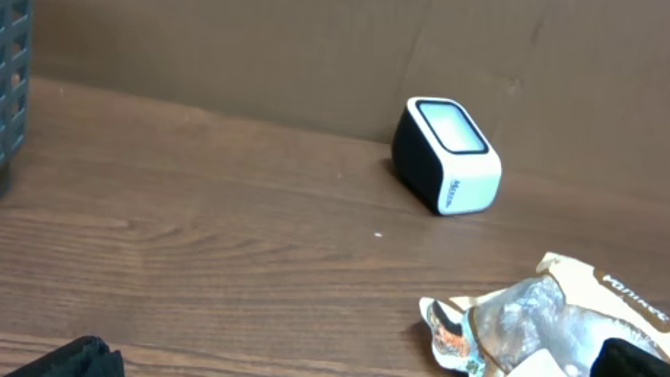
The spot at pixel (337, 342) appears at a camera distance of thirty-two centimetres.
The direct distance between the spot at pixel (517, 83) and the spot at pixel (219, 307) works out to forty-eight centimetres.
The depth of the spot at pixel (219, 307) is thirty-two centimetres.
